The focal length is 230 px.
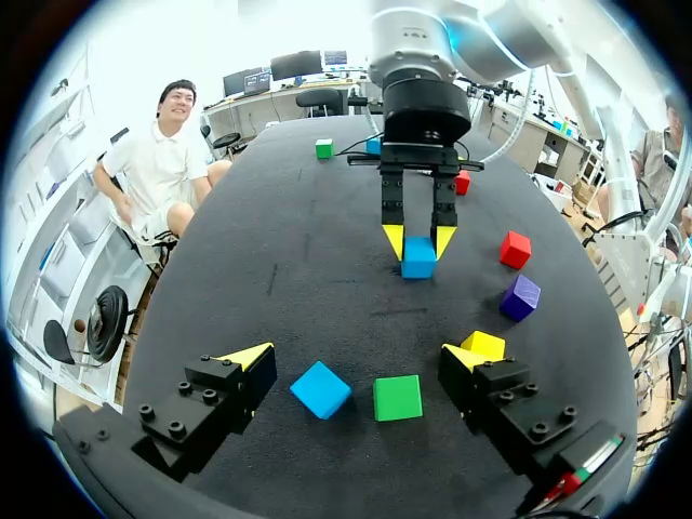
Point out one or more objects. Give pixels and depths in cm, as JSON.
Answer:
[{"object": "yellow cube", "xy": [483, 345], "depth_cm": 14.8}, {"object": "green cube", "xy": [397, 398], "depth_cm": 13.0}]

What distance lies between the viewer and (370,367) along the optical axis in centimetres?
17.2

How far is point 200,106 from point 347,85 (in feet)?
5.406

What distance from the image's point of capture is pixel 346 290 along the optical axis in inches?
8.65

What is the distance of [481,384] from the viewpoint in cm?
6.1

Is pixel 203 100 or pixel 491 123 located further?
pixel 203 100

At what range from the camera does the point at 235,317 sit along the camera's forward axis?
0.200 meters

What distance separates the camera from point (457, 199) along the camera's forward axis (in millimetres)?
315

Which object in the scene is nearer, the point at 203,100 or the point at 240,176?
the point at 240,176

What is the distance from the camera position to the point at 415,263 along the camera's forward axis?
0.208 meters

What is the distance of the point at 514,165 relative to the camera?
418 mm

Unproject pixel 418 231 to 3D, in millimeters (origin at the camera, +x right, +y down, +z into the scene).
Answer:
(76, -40, 269)

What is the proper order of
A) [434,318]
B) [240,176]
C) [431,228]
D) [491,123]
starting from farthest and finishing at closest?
[491,123], [240,176], [431,228], [434,318]

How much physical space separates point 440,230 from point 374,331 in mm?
112

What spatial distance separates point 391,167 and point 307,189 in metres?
0.175

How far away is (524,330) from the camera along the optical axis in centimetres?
18.1

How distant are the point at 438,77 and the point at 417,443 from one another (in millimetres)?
323

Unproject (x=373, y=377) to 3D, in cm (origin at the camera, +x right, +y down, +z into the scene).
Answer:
(1.4, 9.1, 16.6)
